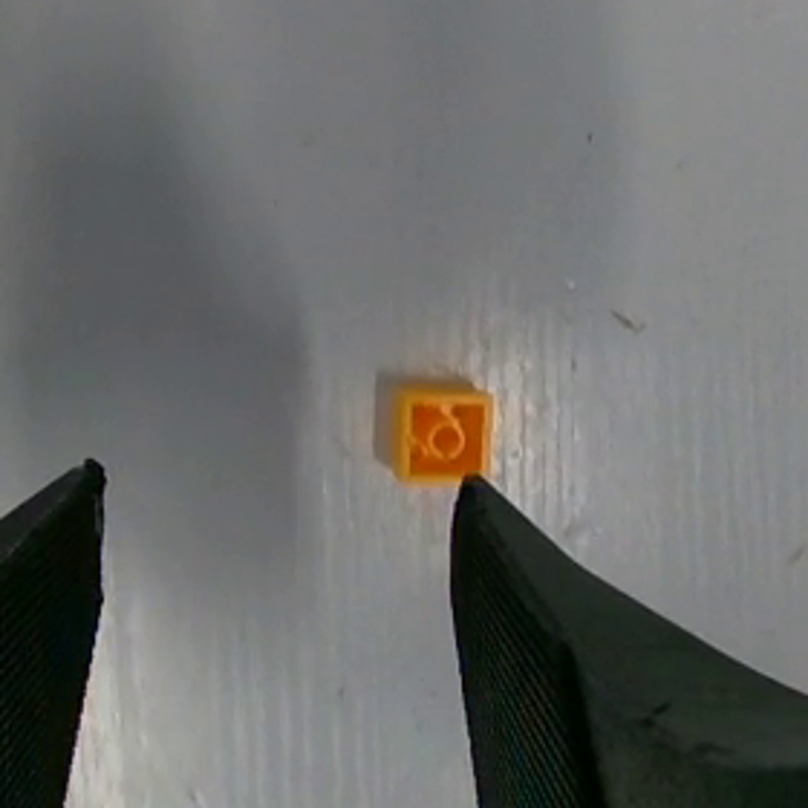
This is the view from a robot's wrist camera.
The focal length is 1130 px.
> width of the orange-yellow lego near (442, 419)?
1.7 centimetres
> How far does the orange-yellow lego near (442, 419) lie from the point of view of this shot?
19.9 centimetres
